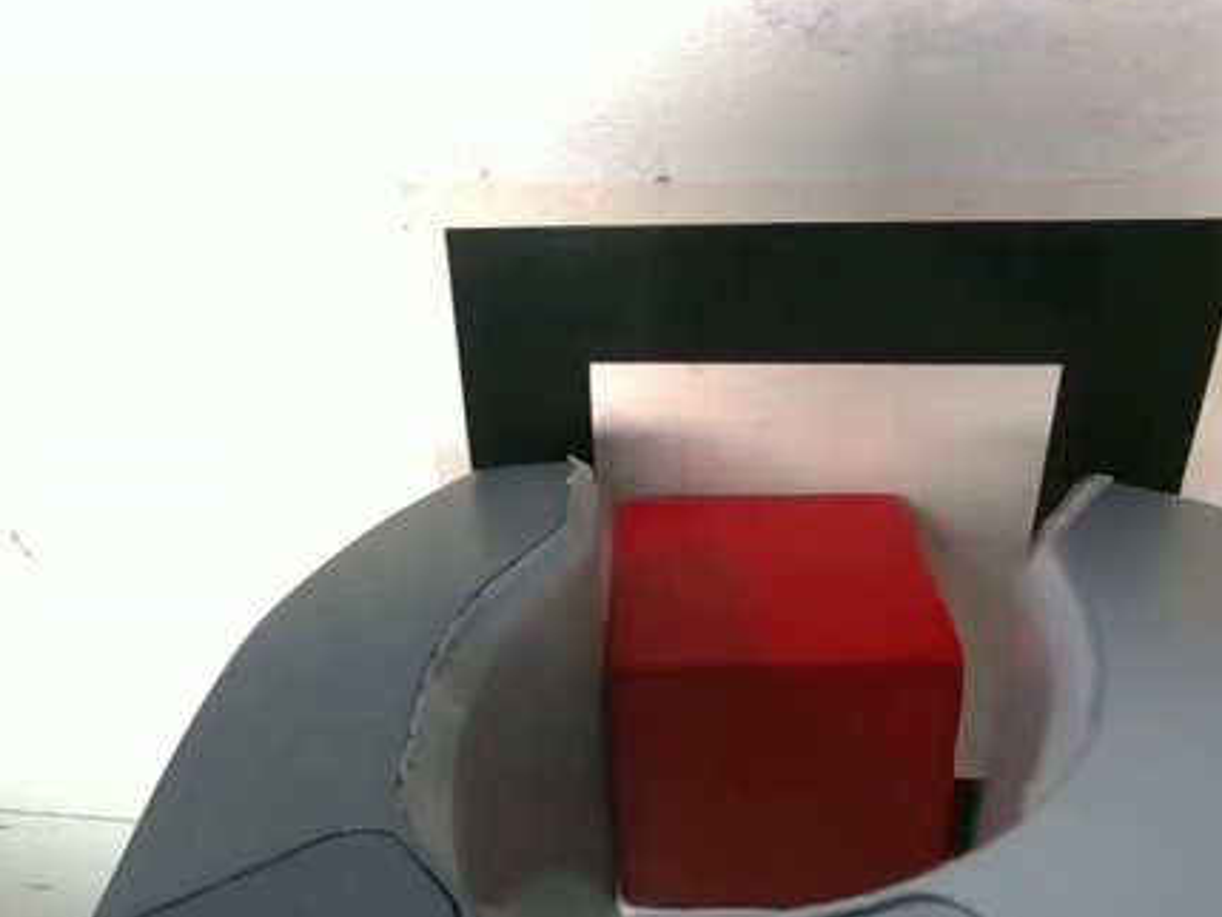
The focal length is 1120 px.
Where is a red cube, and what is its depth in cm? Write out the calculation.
Location: (781, 639)
Endpoints: (608, 701), (958, 701)
Apparent size = 958 − 608 = 350 px
True size ≈ 3.9 cm
Distance = focal length × true size / apparent size = 1120 × 3.9 / 350 = 12.5 cm
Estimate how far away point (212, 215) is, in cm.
14.8
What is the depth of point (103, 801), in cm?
21.1
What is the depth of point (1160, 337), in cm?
13.9
